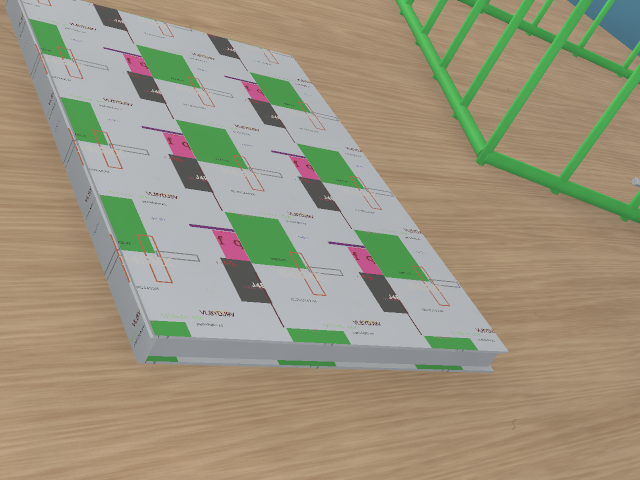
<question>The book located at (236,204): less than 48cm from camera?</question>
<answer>Yes</answer>
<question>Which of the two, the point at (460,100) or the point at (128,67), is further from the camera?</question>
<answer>The point at (460,100)</answer>
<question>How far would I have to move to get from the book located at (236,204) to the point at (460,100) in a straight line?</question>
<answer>24.5cm</answer>
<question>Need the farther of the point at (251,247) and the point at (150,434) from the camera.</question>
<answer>The point at (251,247)</answer>
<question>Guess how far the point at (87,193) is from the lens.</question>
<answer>29.2cm</answer>
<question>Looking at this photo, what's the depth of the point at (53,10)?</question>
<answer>37.5cm</answer>
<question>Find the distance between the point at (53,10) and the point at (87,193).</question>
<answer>11.7cm</answer>
